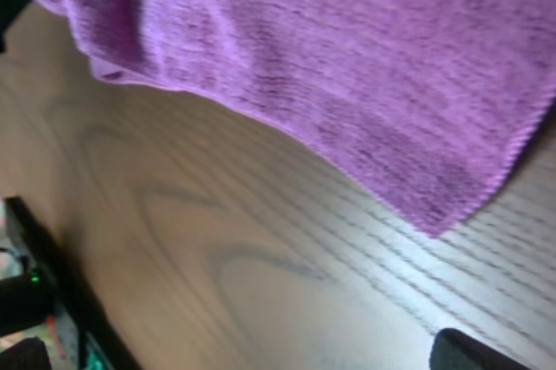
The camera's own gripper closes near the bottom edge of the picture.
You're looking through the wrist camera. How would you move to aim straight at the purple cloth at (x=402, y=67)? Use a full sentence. Move 6 cm right and 6 cm up to align with the purple cloth.
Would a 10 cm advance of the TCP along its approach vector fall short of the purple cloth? No
